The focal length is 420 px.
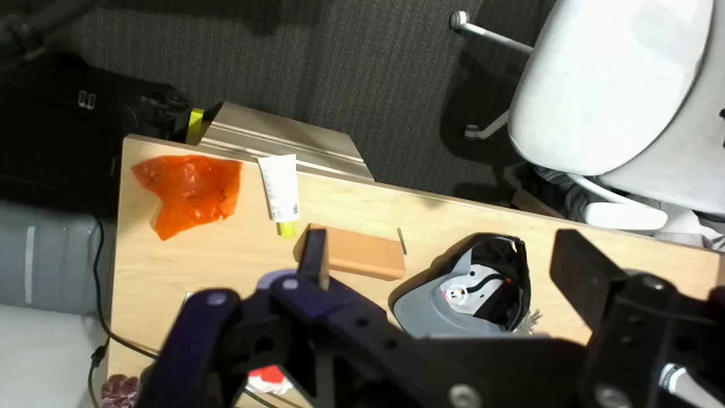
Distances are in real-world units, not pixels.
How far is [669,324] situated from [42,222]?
140.7 cm

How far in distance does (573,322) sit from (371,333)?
93.0 cm

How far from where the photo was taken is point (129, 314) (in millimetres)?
666

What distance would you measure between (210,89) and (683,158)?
4.264 ft

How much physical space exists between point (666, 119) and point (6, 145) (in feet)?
5.408

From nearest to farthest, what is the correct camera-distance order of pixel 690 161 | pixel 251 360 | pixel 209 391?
pixel 209 391
pixel 251 360
pixel 690 161

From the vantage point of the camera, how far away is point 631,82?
1.004 metres

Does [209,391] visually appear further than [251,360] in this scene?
No

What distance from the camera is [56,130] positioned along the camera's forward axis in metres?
1.016

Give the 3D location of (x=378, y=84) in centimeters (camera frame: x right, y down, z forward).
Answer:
(4.5, -39.6, 136.8)

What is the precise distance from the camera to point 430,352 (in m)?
0.081

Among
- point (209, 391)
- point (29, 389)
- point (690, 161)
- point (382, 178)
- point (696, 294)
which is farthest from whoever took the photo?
point (382, 178)

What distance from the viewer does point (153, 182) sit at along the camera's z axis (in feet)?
1.911

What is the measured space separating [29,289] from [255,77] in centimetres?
89.7

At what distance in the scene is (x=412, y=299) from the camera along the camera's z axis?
742 millimetres

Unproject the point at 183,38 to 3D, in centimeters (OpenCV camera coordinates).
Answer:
(-52.7, -48.3, 120.5)

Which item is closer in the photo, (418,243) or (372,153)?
(418,243)

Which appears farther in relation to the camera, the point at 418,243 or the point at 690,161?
the point at 690,161

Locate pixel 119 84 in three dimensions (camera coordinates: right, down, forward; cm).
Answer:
(-64.8, -32.0, 109.9)

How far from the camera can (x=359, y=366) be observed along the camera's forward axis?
3.24 inches

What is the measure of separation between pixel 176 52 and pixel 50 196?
52.2cm

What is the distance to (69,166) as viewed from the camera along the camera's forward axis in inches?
41.55

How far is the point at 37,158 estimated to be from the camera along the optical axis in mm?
1035
